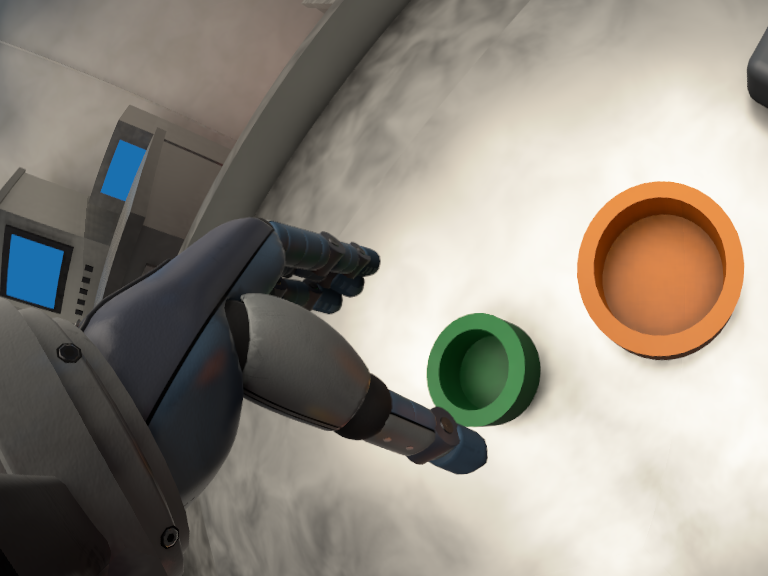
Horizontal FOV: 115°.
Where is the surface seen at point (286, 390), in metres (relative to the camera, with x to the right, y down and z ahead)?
(-0.021, 0.022, 0.079)

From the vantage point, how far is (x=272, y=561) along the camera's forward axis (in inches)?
10.91

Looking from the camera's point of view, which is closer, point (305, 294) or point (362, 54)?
point (305, 294)

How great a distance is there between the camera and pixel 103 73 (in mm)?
2133

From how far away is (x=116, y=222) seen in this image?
2548 mm

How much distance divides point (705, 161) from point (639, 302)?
0.079 m

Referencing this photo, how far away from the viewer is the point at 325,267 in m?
0.152

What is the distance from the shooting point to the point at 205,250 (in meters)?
0.087

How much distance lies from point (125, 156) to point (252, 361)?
9.572ft

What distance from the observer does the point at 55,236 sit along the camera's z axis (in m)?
2.046

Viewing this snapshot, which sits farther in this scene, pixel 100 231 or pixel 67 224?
pixel 100 231

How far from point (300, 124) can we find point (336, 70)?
98mm

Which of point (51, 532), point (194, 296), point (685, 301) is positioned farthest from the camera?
point (685, 301)

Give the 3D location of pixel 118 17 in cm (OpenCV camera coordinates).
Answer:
(-202.3, -206.2, 190.5)

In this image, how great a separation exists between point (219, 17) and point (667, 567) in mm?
3435

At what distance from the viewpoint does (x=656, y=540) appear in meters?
0.108

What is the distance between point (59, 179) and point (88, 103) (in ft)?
2.488

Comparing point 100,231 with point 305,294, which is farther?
point 100,231

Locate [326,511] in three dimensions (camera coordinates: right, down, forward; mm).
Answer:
(-42, 165, 248)

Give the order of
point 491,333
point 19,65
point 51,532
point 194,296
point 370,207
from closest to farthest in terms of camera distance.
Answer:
point 51,532, point 194,296, point 491,333, point 370,207, point 19,65

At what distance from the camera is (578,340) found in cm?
16.4

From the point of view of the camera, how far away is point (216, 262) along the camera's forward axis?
84 millimetres

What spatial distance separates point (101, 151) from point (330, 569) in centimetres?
359.2
